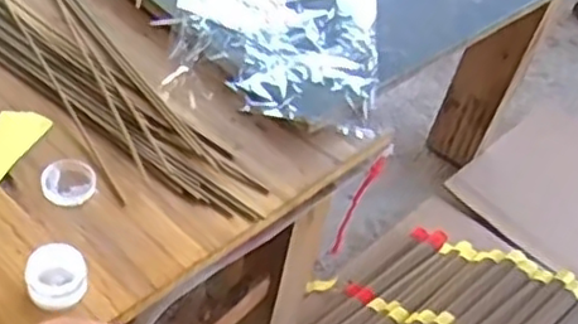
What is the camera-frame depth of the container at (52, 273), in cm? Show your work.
Edge pixels: (56, 242), (56, 311)
True size across the line of sight: about 4.3 cm
Size in pixels = 311 - 242 = 69 px
Focal length: about 790 px
Distance = focal length * true size / size in pixels = 790 * 4.3 / 69 = 49.2 cm
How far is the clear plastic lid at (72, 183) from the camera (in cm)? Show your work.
Edge pixels: (40, 183), (97, 183)
True size across the line of sight: about 4.1 cm
Size in pixels = 97 - 40 = 57 px
Distance = focal length * true size / size in pixels = 790 * 4.1 / 57 = 56.8 cm
